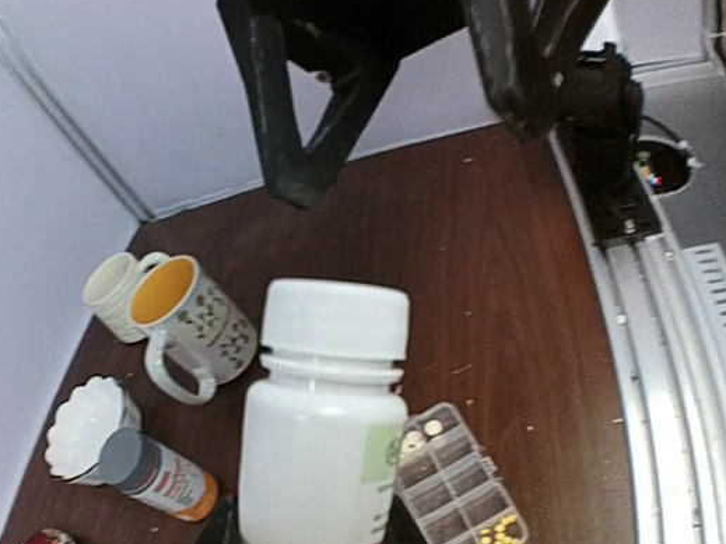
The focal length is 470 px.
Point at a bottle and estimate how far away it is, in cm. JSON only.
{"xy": [325, 418], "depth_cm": 7.0}
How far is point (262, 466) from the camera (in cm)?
7.3
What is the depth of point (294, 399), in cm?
7.2
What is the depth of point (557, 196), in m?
0.441
